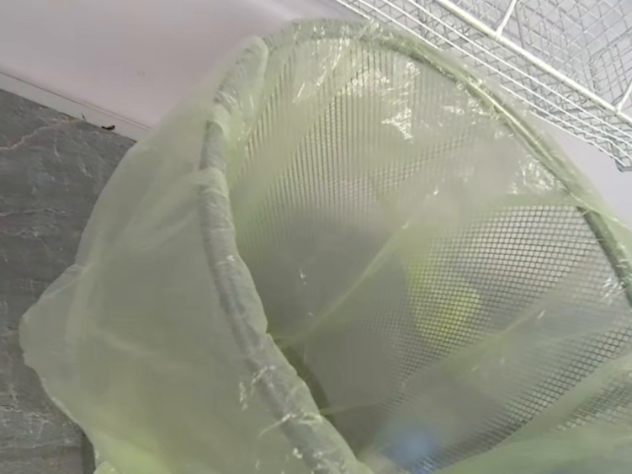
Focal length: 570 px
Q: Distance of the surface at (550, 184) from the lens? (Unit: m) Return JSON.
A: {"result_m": 0.346}
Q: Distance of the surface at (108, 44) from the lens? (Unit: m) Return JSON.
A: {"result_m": 0.522}
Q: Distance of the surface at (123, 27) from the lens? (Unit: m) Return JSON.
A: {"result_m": 0.510}
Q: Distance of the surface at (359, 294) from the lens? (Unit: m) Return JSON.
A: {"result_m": 0.422}
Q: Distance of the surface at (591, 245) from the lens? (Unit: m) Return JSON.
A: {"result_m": 0.340}
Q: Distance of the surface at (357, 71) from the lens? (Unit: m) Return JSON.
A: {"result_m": 0.311}
